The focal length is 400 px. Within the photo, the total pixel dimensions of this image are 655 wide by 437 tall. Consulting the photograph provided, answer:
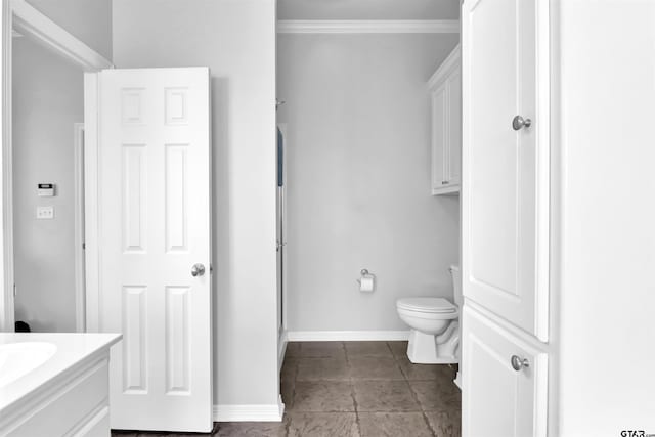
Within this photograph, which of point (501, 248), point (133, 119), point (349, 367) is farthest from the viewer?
point (349, 367)

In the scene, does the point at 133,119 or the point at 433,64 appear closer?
the point at 133,119

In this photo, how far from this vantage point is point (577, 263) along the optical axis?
726 mm

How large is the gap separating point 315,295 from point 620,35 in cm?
322

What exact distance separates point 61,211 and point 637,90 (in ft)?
12.6

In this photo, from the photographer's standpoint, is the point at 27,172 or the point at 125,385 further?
the point at 27,172

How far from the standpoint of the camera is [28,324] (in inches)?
129

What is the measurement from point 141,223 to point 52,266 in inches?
70.0

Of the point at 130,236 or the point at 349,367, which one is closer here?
the point at 130,236

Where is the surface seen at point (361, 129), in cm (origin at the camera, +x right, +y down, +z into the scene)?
(31, -81, 366)

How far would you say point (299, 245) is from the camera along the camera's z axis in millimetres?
3676

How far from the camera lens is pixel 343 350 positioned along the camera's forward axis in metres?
3.44

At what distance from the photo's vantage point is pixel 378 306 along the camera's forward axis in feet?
12.1

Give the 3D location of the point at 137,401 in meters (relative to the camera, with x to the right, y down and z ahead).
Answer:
(-1.04, 1.00, 2.18)

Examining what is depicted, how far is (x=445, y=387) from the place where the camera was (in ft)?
9.00

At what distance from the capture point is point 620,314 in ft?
2.36

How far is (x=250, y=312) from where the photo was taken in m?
2.31

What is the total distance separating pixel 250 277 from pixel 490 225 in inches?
62.6

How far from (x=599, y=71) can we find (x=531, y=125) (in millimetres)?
137

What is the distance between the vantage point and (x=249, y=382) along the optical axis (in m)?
2.31

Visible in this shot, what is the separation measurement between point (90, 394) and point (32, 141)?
3016 millimetres

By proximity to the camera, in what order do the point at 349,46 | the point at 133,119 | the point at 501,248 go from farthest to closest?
the point at 349,46 → the point at 133,119 → the point at 501,248

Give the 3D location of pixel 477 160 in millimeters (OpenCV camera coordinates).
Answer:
(411, -160, 1099)
